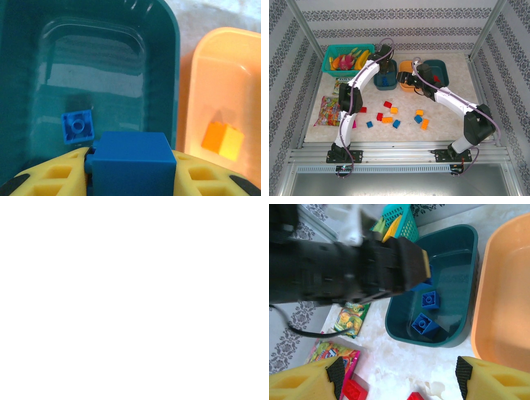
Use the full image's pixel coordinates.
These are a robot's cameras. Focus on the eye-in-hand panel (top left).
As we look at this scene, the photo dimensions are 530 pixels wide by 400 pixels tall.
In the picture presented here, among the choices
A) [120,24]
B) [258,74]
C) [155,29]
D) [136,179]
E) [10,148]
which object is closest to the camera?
[136,179]

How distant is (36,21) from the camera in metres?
0.173

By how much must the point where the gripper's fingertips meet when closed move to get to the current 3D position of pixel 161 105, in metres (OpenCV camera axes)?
(0.037, -0.027, 0.085)

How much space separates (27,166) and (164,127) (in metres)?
0.161

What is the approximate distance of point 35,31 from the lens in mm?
177

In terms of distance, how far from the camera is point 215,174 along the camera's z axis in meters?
0.063

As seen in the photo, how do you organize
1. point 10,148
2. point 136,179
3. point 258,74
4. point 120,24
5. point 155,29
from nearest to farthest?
point 136,179
point 10,148
point 155,29
point 120,24
point 258,74

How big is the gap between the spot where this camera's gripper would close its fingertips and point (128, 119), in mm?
119

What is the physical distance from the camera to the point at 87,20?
20.1 cm

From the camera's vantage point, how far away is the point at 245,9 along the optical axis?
26.4cm

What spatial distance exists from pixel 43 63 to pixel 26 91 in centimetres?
3.9

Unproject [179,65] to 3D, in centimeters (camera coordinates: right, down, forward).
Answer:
(5.2, -3.4, 16.1)

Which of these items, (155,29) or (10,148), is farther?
(155,29)

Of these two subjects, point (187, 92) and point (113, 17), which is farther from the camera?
point (113, 17)

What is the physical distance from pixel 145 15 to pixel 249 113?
22.0 centimetres

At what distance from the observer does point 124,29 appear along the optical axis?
0.694 ft

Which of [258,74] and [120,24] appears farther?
[258,74]

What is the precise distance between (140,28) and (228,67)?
0.151m

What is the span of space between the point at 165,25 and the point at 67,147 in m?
0.180

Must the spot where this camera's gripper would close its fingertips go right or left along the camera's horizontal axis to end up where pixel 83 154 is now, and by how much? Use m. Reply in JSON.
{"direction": "left", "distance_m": 0.023}

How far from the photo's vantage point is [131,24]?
203 millimetres

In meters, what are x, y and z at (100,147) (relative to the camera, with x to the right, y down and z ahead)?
(-0.012, 0.021, 0.071)

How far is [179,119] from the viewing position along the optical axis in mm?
173

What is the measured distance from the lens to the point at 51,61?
0.193 metres

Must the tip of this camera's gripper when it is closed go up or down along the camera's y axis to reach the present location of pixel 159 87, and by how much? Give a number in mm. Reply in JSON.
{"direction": "up", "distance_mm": 48}

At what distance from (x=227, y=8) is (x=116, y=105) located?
0.238 meters

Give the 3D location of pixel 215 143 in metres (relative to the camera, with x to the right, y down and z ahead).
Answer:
(0.118, 0.060, 0.214)
